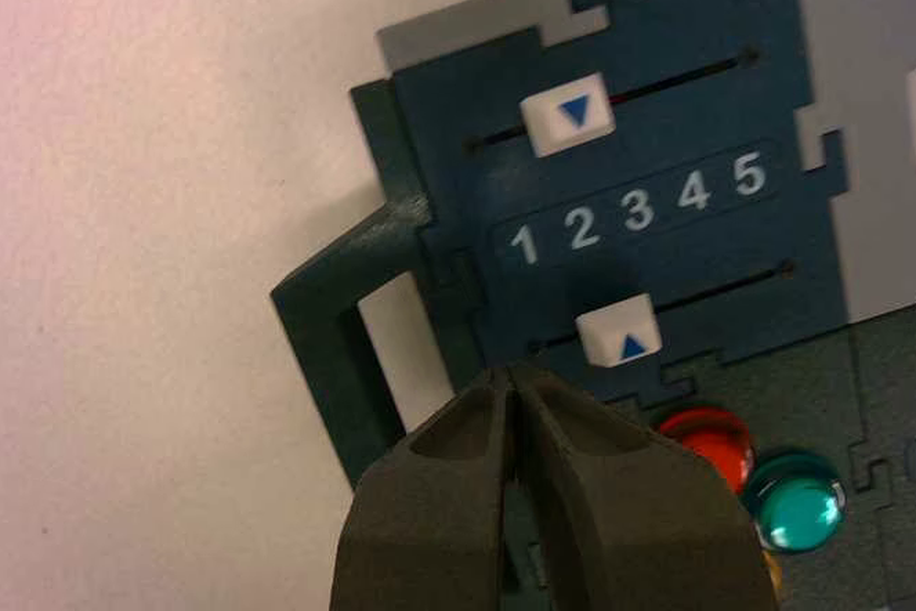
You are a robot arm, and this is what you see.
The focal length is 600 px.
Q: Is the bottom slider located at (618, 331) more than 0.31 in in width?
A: yes
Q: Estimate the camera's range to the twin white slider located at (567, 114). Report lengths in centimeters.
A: About 13.0 cm.
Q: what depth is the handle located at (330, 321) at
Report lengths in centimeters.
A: The depth is 15.5 cm.
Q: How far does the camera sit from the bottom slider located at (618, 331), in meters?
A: Approximately 0.146 m.
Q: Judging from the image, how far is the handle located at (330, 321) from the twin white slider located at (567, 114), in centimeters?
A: I get 7.8 cm.
